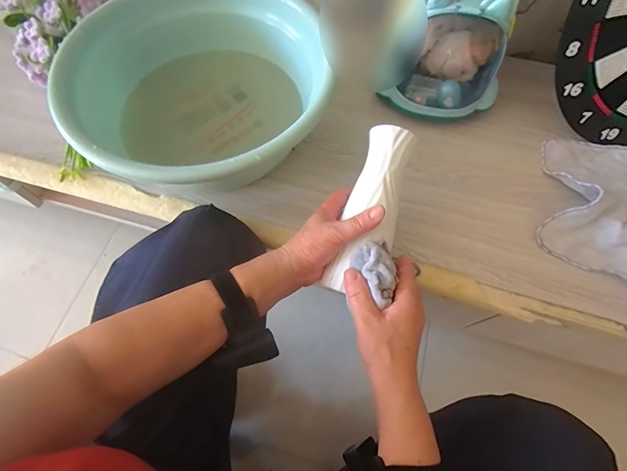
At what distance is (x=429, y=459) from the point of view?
28.9cm

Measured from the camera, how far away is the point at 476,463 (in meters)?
0.329

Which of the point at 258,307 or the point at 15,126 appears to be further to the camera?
the point at 15,126

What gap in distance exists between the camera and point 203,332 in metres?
0.326

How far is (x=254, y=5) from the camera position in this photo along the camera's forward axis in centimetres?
48.9

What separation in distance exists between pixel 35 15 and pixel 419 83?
2.114 ft

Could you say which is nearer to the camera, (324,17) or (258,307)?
(258,307)

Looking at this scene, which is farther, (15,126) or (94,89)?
(15,126)

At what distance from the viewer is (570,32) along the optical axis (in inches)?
17.93

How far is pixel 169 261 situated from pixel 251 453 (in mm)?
307

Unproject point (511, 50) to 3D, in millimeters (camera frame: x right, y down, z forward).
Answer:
(374, -352, 665)

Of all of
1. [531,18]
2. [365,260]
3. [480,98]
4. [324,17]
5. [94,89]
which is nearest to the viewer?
[365,260]

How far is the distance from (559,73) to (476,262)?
287mm

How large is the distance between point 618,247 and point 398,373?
0.390 metres

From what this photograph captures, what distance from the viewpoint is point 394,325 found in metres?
0.327

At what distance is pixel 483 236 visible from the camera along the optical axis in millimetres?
498

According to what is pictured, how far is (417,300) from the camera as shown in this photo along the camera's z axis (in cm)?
34.3

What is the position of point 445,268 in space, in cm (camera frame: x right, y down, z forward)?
(17.9, 4.4, 48.0)

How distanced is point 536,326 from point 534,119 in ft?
1.156

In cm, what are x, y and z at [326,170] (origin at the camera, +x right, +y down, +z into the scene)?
(2.0, -10.4, 54.6)

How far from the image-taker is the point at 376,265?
0.351 metres

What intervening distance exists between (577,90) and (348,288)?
45.1 centimetres

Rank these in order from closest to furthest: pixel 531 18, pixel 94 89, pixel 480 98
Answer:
pixel 94 89, pixel 480 98, pixel 531 18
